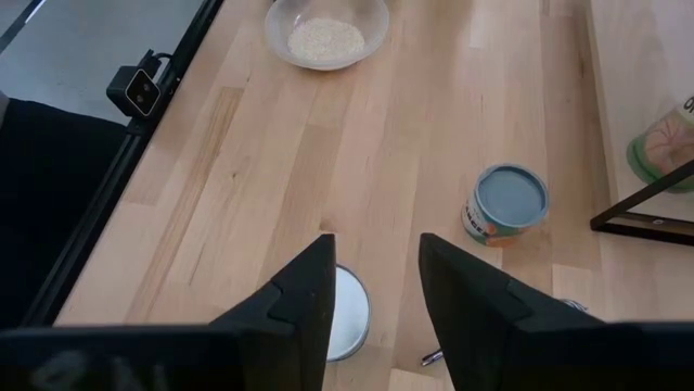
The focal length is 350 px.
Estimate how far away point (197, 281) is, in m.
0.354
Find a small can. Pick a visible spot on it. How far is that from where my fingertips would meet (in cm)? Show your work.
Where the fingertips would meet: at (377, 256), depth ≈ 10.9 cm
Small can: at (506, 205), depth ≈ 32.1 cm
Forward = object depth − fingertip depth = 32.1 − 10.9 = 21.2 cm
Right of the fingertips ≈ 14.0 cm
Down from the fingertips ≈ -1.0 cm
Distance = √(forward² + right² + down²) = √(21.2² + 14.0² + (-1.0)²) = 25.4 cm
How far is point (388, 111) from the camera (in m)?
0.436
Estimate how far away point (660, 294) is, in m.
0.328
